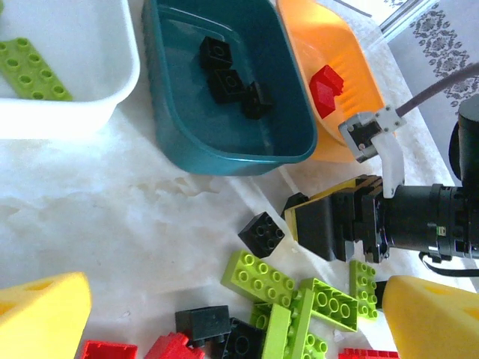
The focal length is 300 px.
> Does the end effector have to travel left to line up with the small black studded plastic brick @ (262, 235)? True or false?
false
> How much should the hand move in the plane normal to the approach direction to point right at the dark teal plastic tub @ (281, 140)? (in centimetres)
The gripper should go 5.2cm to the right and 3.4cm down.
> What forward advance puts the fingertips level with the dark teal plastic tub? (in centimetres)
Approx. 25.7cm.
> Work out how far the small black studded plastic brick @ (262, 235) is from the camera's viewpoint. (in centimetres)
It's 27.4cm away.
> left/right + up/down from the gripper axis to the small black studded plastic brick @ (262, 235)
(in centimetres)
Shift 2.4cm to the right and 9.3cm down.
